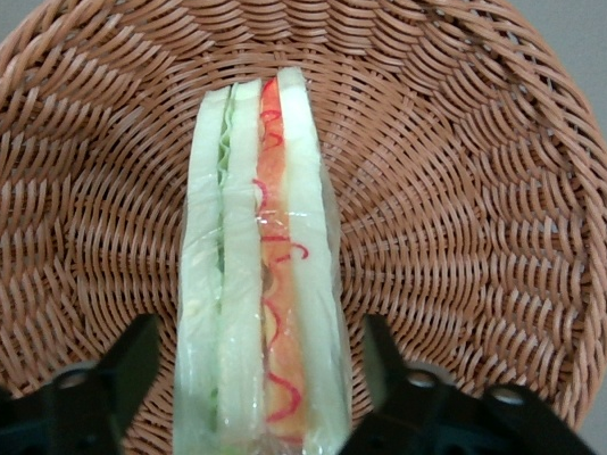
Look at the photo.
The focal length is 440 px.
How far are the fingers' ends from the basket at <475, 135> (cm)? Roughly is fine. Reply in plain English. Answer: 13 cm, roughly.
Looking at the wrist feed, should the fingers be moved up or down to point at the sandwich at <260, 273>? Reply in plain English. Answer: Up, as the camera sees it.
